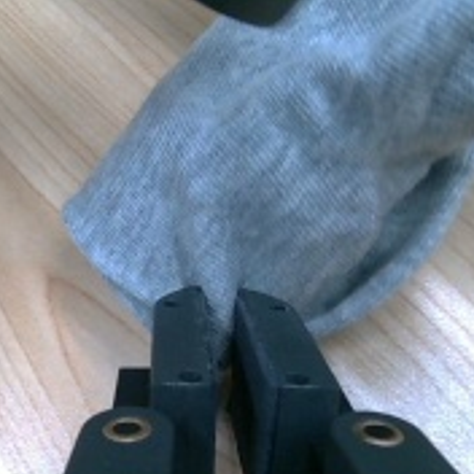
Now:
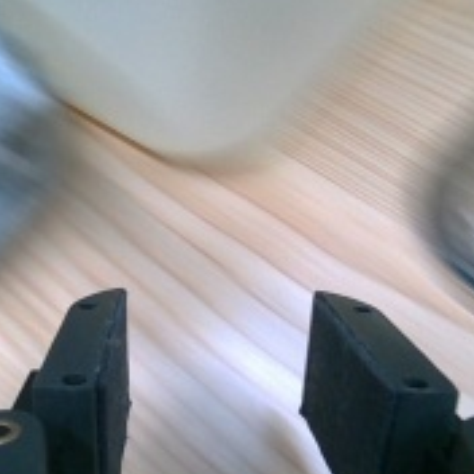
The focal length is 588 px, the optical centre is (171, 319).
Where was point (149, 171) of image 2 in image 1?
out of view
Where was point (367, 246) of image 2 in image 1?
out of view
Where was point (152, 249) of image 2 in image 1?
out of view
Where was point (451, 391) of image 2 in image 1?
on the gripper
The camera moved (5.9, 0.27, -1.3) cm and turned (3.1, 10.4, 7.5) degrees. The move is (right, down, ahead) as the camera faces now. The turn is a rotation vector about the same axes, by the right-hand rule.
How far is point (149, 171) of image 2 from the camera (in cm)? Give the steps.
In image 1: out of view, so can't triangulate
Depth ≈ 15.1 cm
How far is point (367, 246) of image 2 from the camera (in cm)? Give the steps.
In image 1: out of view, so can't triangulate
Depth ≈ 13.9 cm
